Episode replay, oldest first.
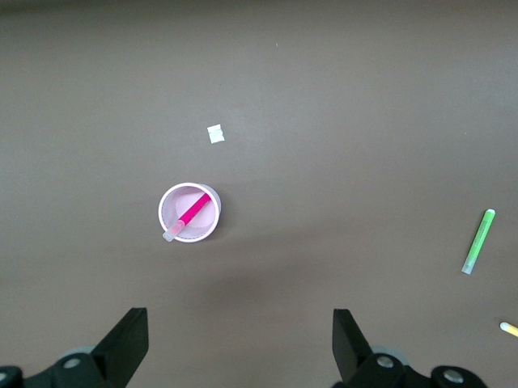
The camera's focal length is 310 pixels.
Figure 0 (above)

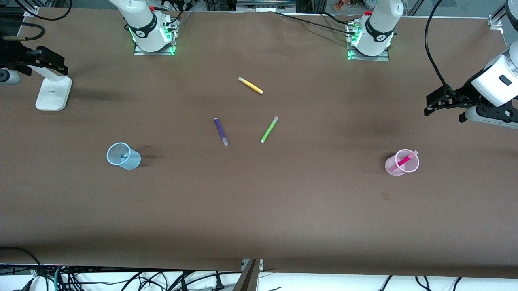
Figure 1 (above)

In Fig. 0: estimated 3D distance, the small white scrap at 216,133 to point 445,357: 25 inches.
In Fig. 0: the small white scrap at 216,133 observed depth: 22 inches.
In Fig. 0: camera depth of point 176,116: 22 inches.
